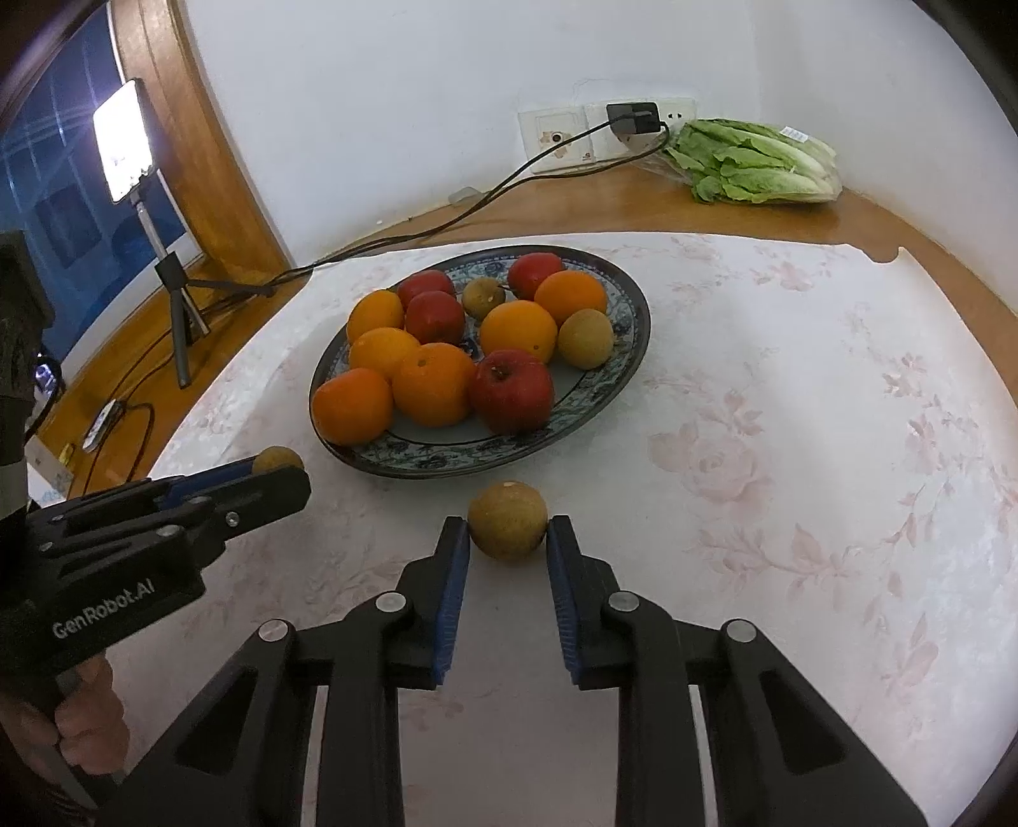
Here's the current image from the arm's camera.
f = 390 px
<question>To bring the bagged lettuce to the plate @ x=408, y=451, should the robot move it toward the left or the right side of the image?</question>
<answer>left</answer>
<question>If the robot picked up the bagged lettuce and set it down at the red fruit @ x=510, y=386, would the object move farther from the camera or closer to the camera?</question>
<answer>closer</answer>
<question>The red fruit @ x=510, y=386 doesn't move. Which way, right or left, does the bagged lettuce need to travel in the image to reach it?</question>
<answer>left</answer>
<question>From the camera's viewpoint, does the plate @ x=408, y=451 sit closer or farther than the bagged lettuce?</question>
<answer>closer</answer>
<question>The direction from the bagged lettuce to the red fruit @ x=510, y=386 in the image: down or up?</question>
<answer>down</answer>
<question>Is the red fruit @ x=510, y=386 too wide relative to a 2 in gripper opening?</question>
<answer>no</answer>
<question>with the plate @ x=408, y=451 as reference, is the bagged lettuce up or down in the image</question>
<answer>up</answer>
